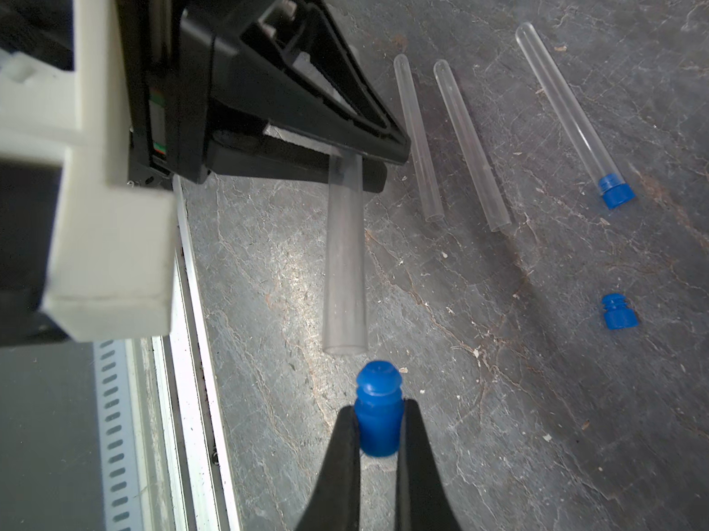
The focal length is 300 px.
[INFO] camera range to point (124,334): 0.071 meters
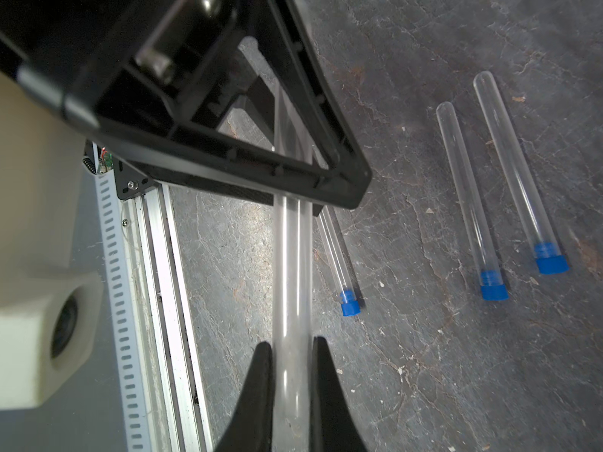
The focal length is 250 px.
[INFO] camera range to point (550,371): 0.211 meters
